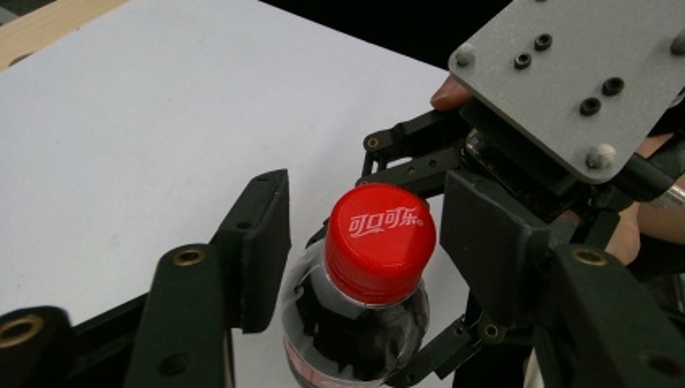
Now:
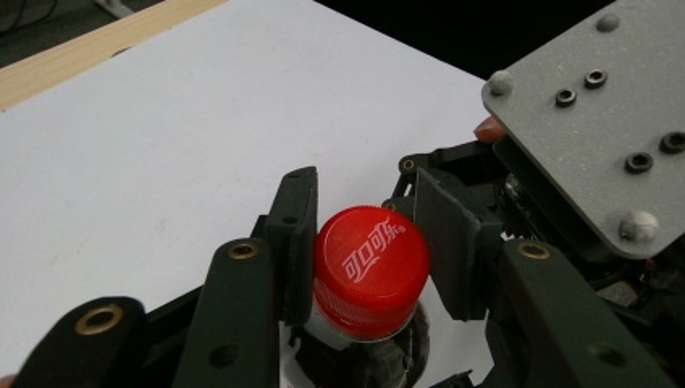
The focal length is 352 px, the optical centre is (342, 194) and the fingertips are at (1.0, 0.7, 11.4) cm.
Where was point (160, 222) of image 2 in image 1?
[111, 237]
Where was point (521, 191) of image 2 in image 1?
[481, 149]
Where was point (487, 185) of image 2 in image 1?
[447, 149]
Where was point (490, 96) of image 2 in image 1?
[457, 67]
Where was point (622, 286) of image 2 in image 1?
[568, 214]
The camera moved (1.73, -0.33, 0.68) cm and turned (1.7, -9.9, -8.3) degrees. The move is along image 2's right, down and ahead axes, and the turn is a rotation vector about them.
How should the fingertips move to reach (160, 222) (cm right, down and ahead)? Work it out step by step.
Same point in image 1: (111, 237)
Lens distortion: small
Corrected for the turn = (111, 237) rotated by (-1.7, 9.9, 8.3) degrees = (185, 217)
Shift in x = 185 - 160 = 25 px
Pixels from centre = 185 - 342 = -157 px
Depth = (focal length · move right - pixels from centre · move ahead) / shift = (352 · 1.73 - (-157) · 0.68) / 25 = (608.96 - (-106.76)) / 25 = 715.72 / 25 = 28.6 cm
Right of the camera = (x - centre x) · depth / focal length = (160 - 342) · 28.6 / 352 = -14.8 cm
Down from the camera = (y - centre y) · depth / focal length = (222 - 194) · 28.6 / 352 = 2.3 cm
Offset = (right, down, depth) - fingertips = (-14.8, 2.3, 28.6) - (1.0, 0.7, 11.4) = (-15.8, 1.6, 17.2) cm
Between the fingers? no
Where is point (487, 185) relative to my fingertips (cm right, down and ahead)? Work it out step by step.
Same point in image 1: (447, 149)
Lens distortion: small
Corrected for the turn = (447, 149) rotated by (-1.7, 9.9, 8.3) degrees = (522, 178)
Shift in x = 522 - 487 = 35 px
Pixels from centre = 522 - 342 = 180 px
Depth = (focal length · move right - pixels from centre · move ahead) / shift = (352 · 1.73 - 180 · 0.68) / 35 = (608.96 - 122.4) / 35 = 486.56 / 35 = 13.9 cm
Right of the camera = (x - centre x) · depth / focal length = (487 - 342) · 13.9 / 352 = 5.7 cm
Down from the camera = (y - centre y) · depth / focal length = (185 - 194) · 13.9 / 352 = -0.4 cm
Offset = (right, down, depth) - fingertips = (5.7, -0.4, 13.9) - (1.0, 0.7, 11.4) = (4.7, -1.1, 2.5) cm
Between the fingers? no
